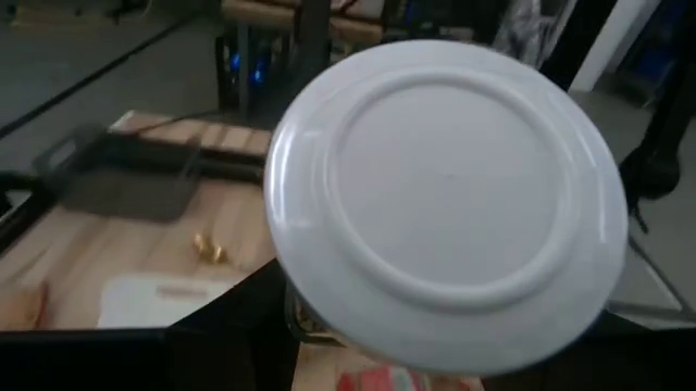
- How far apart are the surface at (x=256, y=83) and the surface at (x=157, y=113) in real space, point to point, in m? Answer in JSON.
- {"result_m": 0.80}
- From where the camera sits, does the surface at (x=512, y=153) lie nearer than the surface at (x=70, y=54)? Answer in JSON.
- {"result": true}
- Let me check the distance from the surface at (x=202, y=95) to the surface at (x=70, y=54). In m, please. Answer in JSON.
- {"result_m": 1.37}
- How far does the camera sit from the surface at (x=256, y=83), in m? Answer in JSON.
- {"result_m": 2.36}
